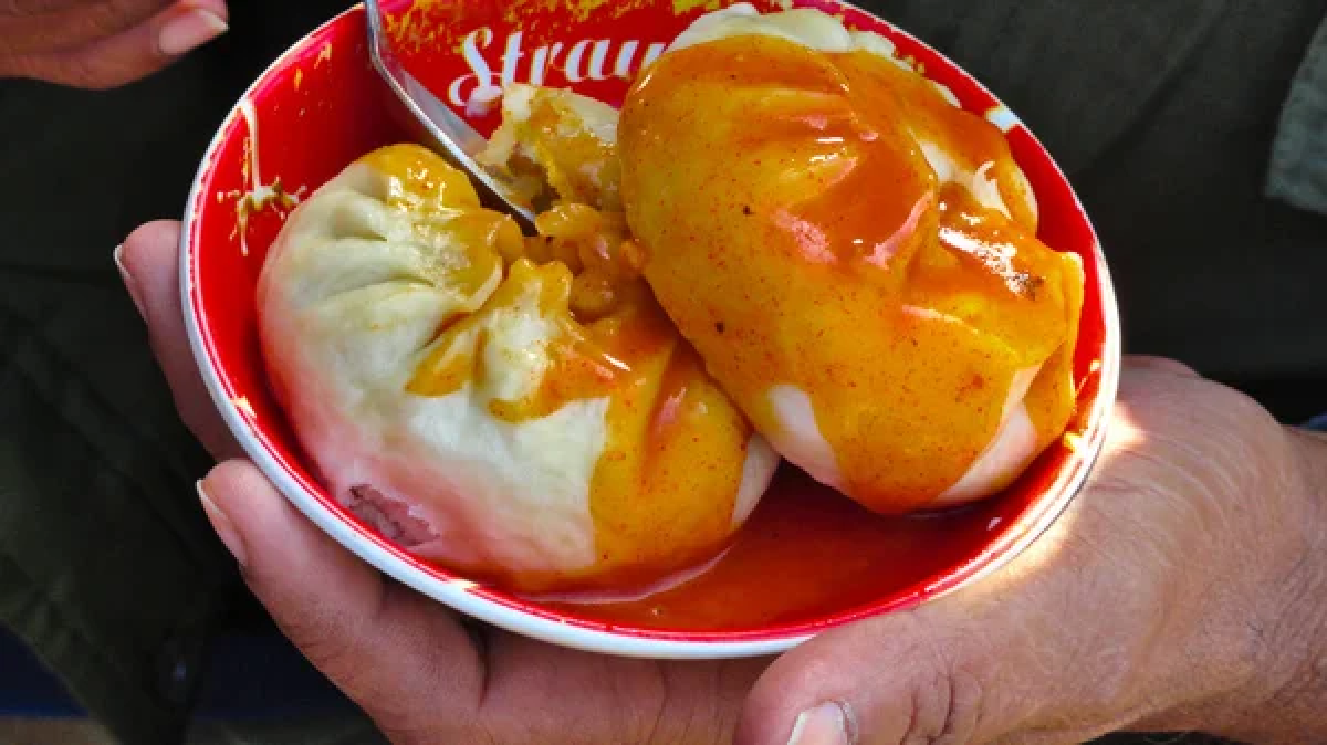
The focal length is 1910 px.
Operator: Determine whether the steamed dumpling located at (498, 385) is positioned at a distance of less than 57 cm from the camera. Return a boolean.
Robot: true
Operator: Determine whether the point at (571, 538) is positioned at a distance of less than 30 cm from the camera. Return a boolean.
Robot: true
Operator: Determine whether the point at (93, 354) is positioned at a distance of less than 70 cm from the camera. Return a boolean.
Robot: true
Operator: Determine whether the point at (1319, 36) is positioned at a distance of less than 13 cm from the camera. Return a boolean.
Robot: false
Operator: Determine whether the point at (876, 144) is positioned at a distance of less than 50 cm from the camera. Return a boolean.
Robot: true
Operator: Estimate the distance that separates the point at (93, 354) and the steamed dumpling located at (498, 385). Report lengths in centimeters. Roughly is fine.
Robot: About 10 cm apart.
